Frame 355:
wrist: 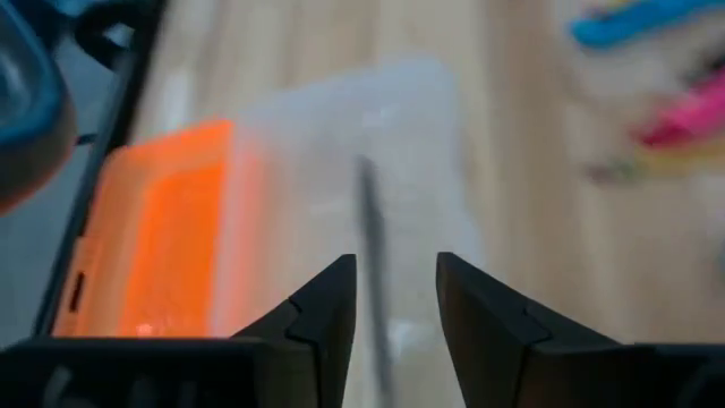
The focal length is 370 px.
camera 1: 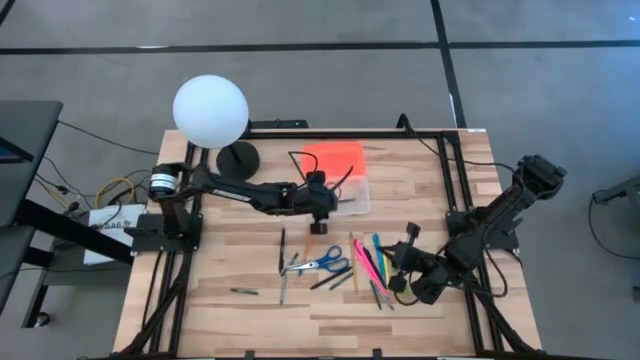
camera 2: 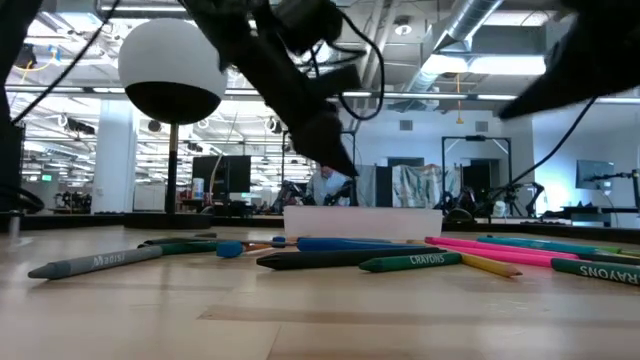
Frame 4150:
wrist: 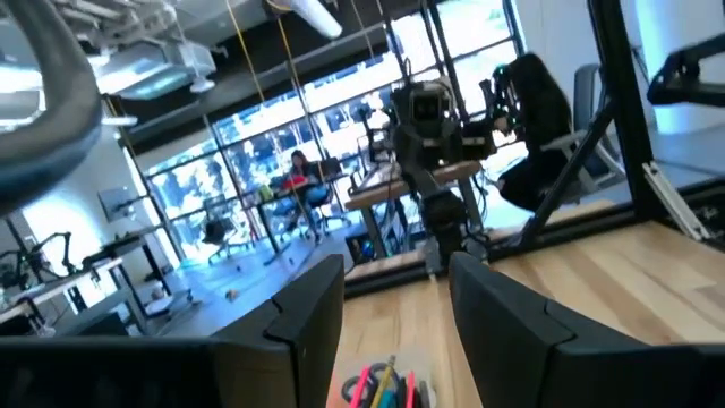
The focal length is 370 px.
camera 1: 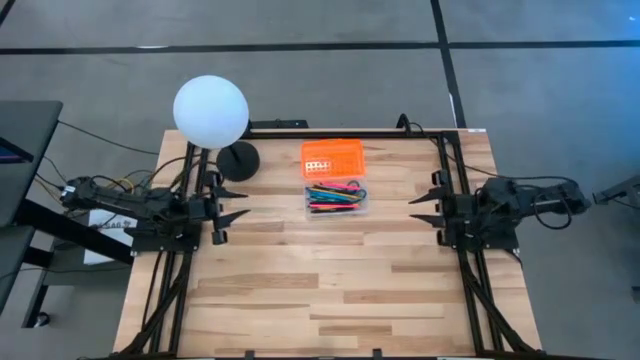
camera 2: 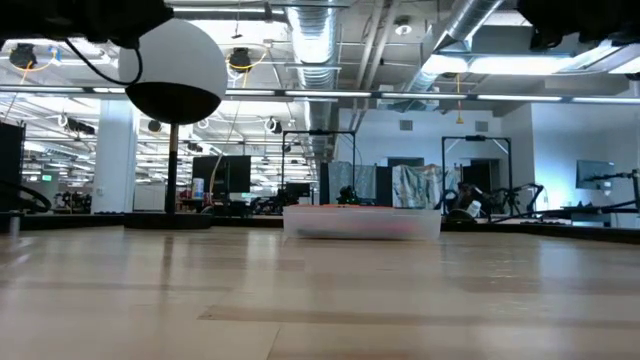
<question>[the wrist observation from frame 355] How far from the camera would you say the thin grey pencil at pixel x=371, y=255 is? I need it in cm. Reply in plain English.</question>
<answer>Approximately 20.3 centimeters.</answer>
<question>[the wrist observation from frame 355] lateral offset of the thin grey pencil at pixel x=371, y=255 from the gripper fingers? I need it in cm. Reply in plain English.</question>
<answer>Approximately 0.7 centimeters left.</answer>
